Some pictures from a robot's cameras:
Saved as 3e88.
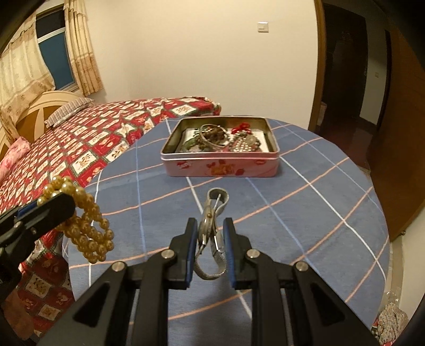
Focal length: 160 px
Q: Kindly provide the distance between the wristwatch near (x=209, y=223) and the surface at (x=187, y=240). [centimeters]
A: 2.8
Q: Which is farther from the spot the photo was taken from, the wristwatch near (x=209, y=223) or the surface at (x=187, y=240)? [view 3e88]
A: wristwatch near (x=209, y=223)
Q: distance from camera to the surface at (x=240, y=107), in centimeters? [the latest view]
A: 142.1
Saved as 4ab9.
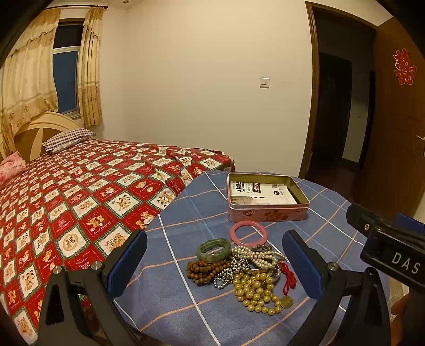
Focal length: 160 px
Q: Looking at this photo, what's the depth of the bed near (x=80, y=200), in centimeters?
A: 39.2
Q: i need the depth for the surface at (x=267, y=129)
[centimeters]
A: 141.5
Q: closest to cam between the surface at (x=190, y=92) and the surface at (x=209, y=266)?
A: surface at (x=209, y=266)
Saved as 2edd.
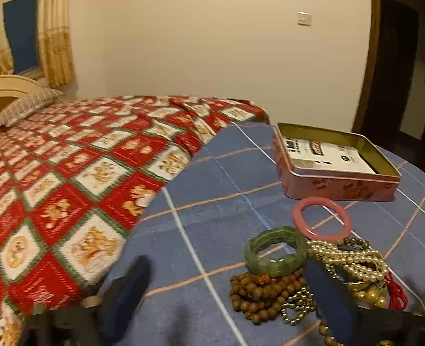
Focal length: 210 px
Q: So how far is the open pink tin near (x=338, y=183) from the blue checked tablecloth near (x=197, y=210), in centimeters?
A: 18.4
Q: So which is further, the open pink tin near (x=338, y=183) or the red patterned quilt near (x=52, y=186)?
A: red patterned quilt
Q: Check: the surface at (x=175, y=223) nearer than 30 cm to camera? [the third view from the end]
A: yes
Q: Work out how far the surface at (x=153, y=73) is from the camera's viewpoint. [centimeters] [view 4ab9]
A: 155.1
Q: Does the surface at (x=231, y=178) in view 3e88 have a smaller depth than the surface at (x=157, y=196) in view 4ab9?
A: yes
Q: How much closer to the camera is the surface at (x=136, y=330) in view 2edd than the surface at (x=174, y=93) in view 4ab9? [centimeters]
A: 146.8
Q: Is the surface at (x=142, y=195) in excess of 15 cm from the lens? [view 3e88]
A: yes
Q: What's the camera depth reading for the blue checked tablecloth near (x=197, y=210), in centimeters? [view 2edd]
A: 24.0
